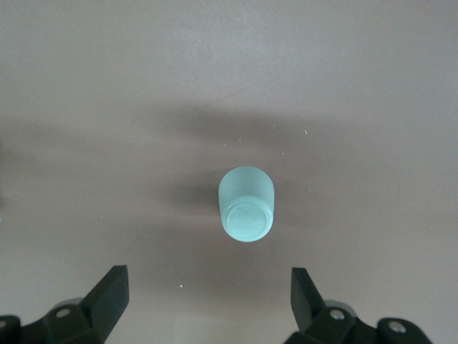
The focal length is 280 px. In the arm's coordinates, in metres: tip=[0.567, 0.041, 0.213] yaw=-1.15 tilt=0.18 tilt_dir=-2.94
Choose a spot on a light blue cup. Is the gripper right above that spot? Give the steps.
Light blue cup: pixel (245, 191)
Going straight down, the gripper lands at: (227, 171)
Error right in the image ~ 0.023 m
Error up in the image ~ -0.005 m
Image right, in the arm's axes = (cos(yaw), sin(yaw)) = (cos(-1.15), sin(-1.15)) = (0.408, -0.913)
Image up, in the arm's axes = (-sin(yaw), cos(yaw)) = (0.913, 0.408)
Move = error right * image right + error up * image up = 0.023 * (0.408, -0.913) + (-0.005) * (0.913, 0.408) = (0.005, -0.023) m
Goal = tip + move = (0.567, 0.041) + (0.005, -0.023) = (0.572, 0.018) m
Length of the move = sqrt(0.005**2 + (-0.023)**2) = 0.024 m
Lined up (within 0.02 m)? 0.024 >= 0.02, so no
